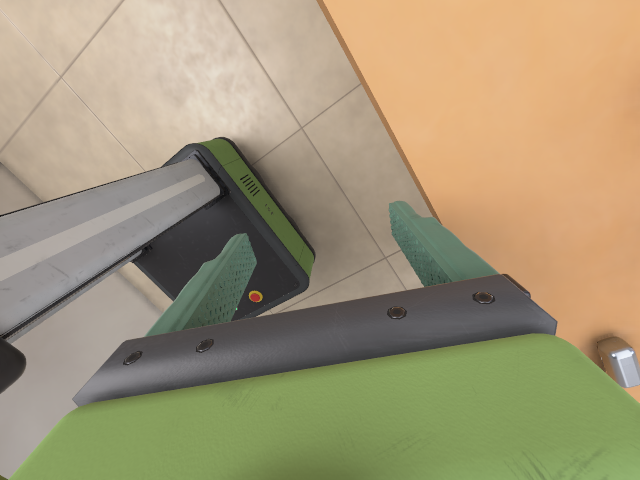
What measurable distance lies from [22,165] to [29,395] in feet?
2.856

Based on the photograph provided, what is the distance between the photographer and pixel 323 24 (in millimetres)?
810

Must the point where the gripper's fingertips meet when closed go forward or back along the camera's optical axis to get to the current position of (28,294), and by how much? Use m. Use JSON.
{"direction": "forward", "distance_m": 0.117}

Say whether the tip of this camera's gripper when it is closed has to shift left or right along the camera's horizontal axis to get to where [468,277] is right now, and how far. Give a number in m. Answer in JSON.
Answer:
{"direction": "right", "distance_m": 0.049}

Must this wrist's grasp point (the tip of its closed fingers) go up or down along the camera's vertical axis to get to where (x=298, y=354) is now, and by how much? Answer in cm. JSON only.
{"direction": "down", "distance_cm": 3.0}

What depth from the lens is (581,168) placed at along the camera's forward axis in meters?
0.186

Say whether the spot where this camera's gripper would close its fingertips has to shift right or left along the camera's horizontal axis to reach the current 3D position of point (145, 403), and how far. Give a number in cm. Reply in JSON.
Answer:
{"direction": "left", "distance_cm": 3.7}

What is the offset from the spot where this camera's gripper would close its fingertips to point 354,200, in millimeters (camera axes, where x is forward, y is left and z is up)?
(846, -132, 146)

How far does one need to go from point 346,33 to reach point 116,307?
143.8 cm

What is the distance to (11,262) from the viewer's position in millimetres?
304

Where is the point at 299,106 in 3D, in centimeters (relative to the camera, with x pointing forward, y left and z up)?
(91.0, 6.9, 44.8)

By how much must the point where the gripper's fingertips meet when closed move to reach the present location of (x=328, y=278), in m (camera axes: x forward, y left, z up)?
(1.007, -0.038, -0.173)

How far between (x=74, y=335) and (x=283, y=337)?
1.363 meters

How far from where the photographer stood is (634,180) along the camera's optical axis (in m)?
0.186

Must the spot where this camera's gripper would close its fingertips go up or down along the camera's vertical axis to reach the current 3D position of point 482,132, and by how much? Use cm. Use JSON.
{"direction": "up", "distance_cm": 6.8}

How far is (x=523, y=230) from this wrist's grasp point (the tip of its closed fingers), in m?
0.158

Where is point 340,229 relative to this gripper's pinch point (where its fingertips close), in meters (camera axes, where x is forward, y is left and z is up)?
(0.902, -0.083, 0.038)

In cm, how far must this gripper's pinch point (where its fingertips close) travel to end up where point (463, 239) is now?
11.8

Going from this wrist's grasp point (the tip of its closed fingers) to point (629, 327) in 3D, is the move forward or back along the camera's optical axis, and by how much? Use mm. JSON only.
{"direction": "forward", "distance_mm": 51}

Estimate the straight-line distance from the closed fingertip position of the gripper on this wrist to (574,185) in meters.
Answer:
0.183
